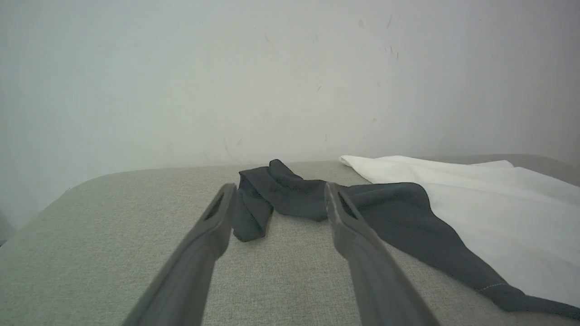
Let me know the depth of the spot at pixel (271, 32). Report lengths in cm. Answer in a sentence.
The spot at pixel (271, 32) is at a depth of 46.8 cm.

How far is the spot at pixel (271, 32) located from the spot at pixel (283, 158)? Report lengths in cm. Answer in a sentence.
The spot at pixel (271, 32) and the spot at pixel (283, 158) sit about 30.7 cm from each other.

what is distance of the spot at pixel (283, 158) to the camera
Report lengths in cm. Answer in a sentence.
From the viewpoint of this photo, the spot at pixel (283, 158) is 61.8 cm away.

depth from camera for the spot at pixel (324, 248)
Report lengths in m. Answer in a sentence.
The spot at pixel (324, 248) sits 0.243 m from the camera.

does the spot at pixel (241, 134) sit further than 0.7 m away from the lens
No.

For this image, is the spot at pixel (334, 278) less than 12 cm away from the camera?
No.

